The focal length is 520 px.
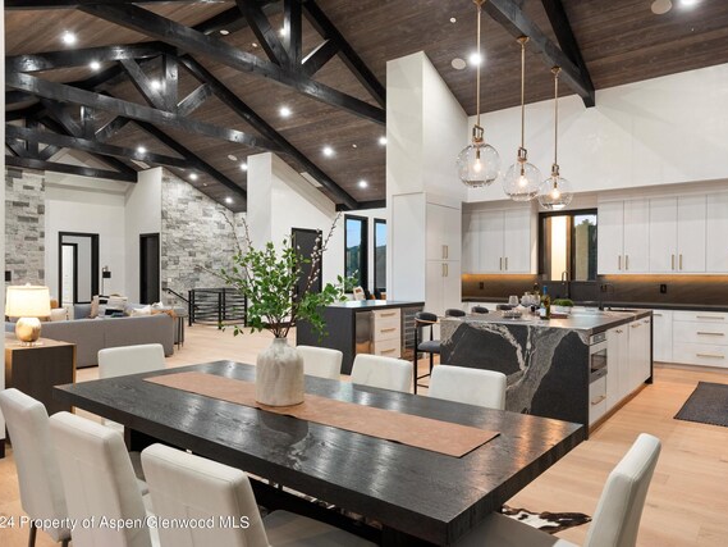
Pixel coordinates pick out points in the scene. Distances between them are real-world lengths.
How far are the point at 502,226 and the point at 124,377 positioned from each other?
6.76 m

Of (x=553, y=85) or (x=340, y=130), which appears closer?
(x=553, y=85)

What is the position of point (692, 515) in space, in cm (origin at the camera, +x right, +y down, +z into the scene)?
(173, 128, 268)

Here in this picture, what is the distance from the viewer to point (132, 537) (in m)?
1.48

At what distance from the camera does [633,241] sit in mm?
7133

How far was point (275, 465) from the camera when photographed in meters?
1.46

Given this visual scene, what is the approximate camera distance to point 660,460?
3496 millimetres

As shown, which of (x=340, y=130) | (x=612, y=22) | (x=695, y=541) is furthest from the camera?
(x=340, y=130)

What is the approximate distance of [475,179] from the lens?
3.76 m

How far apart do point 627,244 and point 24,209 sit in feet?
39.6

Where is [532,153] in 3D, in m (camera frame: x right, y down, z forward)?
(2.48, -1.77, 7.53)

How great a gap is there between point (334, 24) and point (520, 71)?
267 cm

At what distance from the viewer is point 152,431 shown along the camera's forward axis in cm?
187

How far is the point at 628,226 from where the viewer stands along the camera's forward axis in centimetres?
717

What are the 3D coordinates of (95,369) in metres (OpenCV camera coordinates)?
(-3.56, 1.27, 6.95)

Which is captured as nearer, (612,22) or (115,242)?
(612,22)

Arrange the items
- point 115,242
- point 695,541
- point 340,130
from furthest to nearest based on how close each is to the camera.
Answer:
point 115,242 → point 340,130 → point 695,541

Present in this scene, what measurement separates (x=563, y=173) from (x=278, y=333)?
6350 mm

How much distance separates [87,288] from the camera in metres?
13.7

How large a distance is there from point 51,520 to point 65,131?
12.5m

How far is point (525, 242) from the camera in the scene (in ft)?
26.5

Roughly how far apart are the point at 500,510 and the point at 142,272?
12.7 meters
